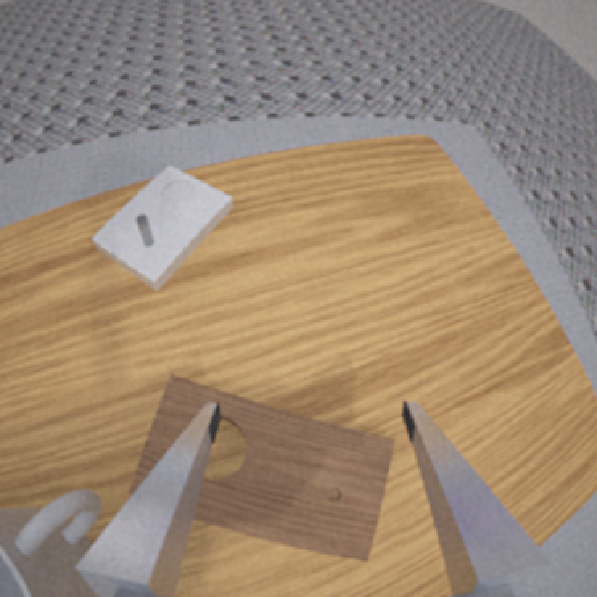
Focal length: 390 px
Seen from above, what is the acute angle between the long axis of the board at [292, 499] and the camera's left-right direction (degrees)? 15°
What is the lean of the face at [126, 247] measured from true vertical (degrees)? 90°
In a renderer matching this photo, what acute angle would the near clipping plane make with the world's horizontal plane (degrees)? 28°
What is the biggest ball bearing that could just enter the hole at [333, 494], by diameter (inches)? 0.3 inches
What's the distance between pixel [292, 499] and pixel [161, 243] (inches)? 7.0 inches
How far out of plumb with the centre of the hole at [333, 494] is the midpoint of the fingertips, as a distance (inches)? 1.7 inches
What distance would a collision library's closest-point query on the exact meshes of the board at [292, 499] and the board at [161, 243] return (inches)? 2.4 inches
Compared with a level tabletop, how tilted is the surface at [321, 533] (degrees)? 0°
